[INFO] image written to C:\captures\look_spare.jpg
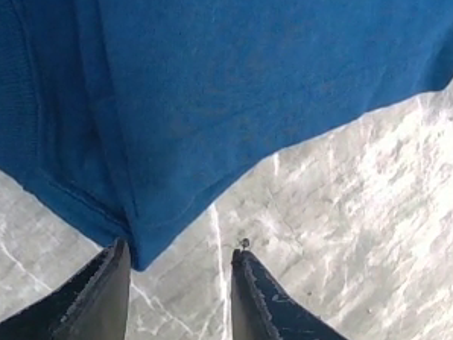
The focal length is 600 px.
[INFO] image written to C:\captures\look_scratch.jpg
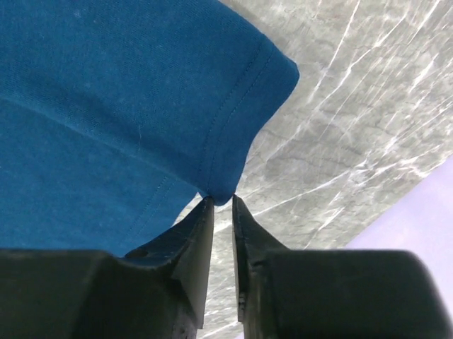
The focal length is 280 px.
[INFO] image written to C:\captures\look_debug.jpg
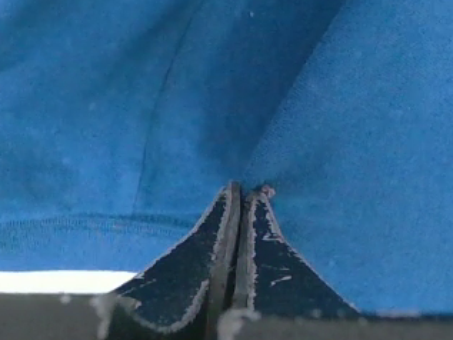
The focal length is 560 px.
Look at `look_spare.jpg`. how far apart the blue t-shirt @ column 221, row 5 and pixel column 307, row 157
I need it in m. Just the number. 0.090
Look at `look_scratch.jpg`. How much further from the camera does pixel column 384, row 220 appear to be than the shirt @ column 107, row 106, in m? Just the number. 0.161
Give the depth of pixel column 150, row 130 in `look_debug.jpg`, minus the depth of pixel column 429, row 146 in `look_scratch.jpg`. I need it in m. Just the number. -0.051
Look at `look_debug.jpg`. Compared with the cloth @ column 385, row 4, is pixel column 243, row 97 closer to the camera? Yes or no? No
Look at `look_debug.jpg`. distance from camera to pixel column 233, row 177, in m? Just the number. 0.191
